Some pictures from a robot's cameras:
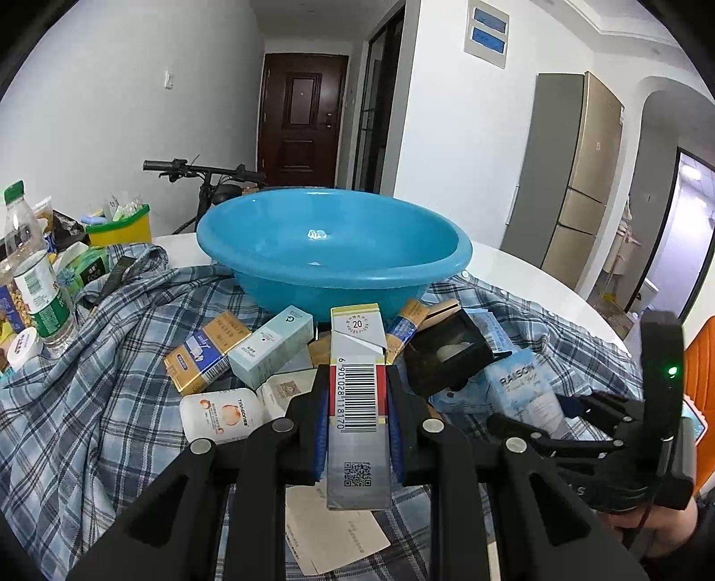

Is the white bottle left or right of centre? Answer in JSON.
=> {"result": "left"}
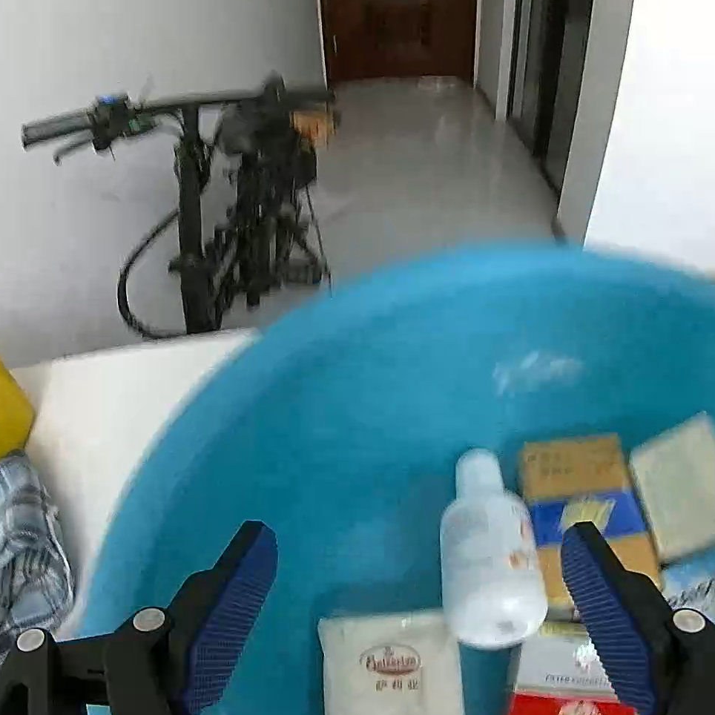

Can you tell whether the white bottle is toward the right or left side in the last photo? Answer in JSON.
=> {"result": "right"}
